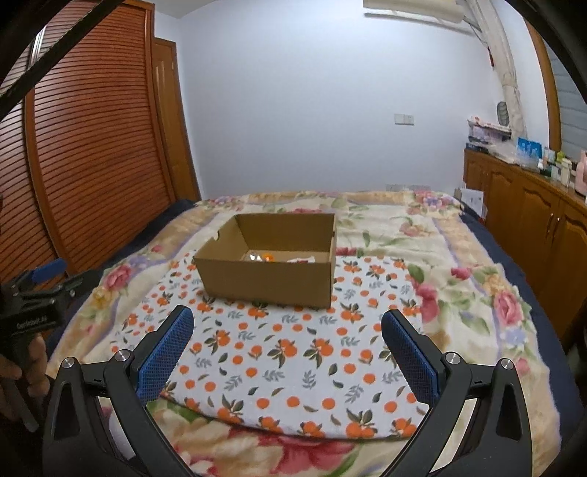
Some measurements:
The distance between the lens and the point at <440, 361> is 6.5 cm.
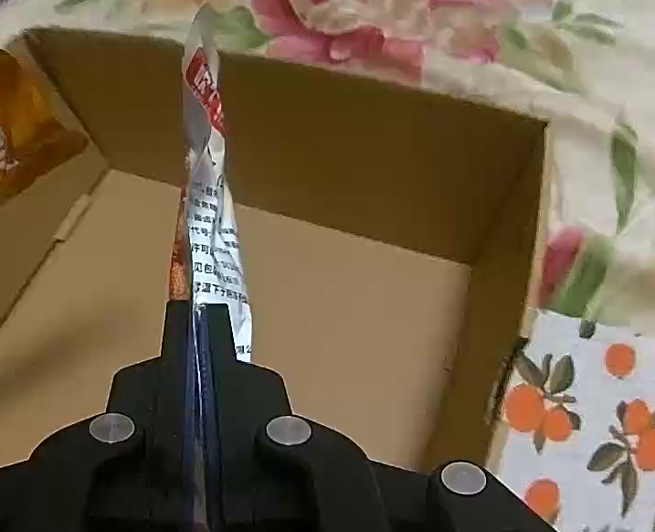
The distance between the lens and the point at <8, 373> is 30.6 cm.
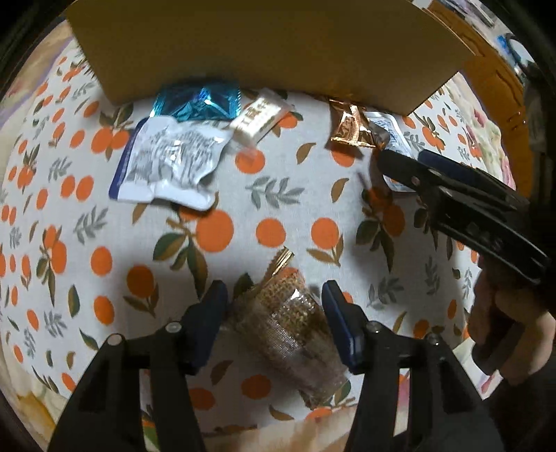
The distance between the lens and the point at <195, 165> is 11.8 cm.
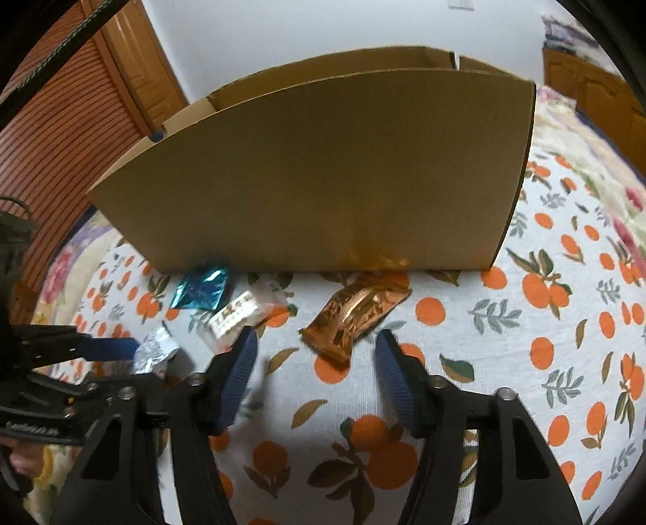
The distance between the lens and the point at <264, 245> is 16.1 cm.
